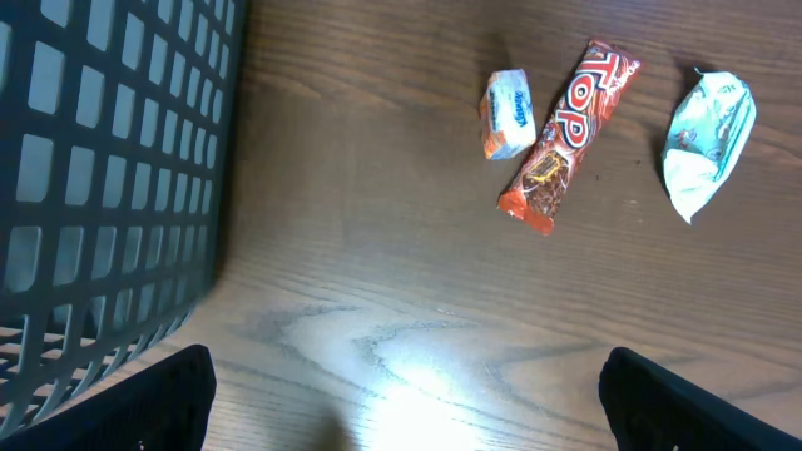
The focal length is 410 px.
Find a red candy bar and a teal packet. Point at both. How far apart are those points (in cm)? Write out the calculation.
Red candy bar: at (608, 68), depth ≈ 33.9 cm
Teal packet: at (717, 112), depth ≈ 31.6 cm
Offset in the image plane ≈ 8.6 cm
Depth offset = 33.9 - 31.6 = 2.3 cm
Total distance = sqrt(offset in the image plane^2 + depth offset^2) = sqrt(8.6^2 + 2.3^2) = 8.9 cm
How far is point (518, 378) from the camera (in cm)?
35.9
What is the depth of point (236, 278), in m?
0.369
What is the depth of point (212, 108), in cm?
30.7
